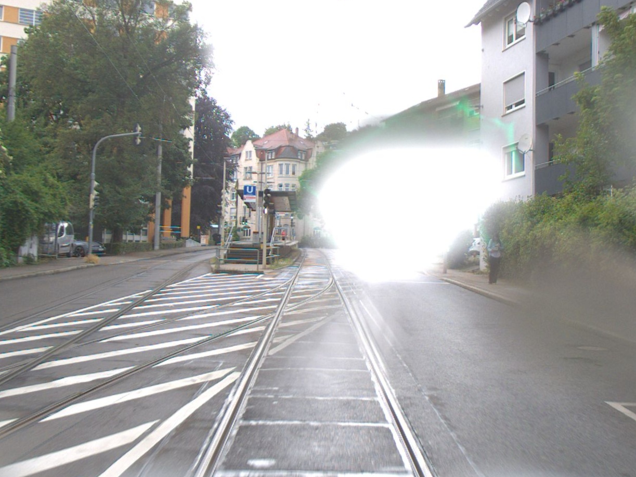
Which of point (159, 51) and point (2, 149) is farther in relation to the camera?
point (159, 51)

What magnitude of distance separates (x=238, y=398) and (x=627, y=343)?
7768mm

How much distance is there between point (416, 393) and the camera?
838 centimetres

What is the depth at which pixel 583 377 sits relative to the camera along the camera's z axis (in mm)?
9779

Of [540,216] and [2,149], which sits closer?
[540,216]

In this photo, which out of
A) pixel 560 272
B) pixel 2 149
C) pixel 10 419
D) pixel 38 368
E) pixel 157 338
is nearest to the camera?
pixel 10 419

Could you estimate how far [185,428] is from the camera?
694 centimetres

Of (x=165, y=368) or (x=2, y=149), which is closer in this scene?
(x=165, y=368)

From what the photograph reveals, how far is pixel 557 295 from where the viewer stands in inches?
894

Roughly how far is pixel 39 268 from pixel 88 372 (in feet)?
79.9

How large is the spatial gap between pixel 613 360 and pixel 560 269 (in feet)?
44.5

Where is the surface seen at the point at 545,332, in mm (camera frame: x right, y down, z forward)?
(3961, 1567, 14653)

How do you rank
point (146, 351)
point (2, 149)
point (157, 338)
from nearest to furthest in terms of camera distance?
point (146, 351)
point (157, 338)
point (2, 149)

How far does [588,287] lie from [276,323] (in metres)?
10.6

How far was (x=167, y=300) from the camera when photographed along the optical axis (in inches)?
748

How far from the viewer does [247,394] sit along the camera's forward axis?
832 centimetres

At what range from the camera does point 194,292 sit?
22.0 meters

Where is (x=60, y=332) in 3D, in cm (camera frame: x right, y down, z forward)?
(-402, 139, 1310)

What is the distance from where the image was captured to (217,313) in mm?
16026

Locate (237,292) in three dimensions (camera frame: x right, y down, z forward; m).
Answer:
(-2.14, 1.36, 22.24)

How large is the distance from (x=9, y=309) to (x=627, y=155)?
1642 centimetres

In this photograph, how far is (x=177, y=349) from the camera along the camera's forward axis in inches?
437

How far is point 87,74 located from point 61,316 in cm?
4103
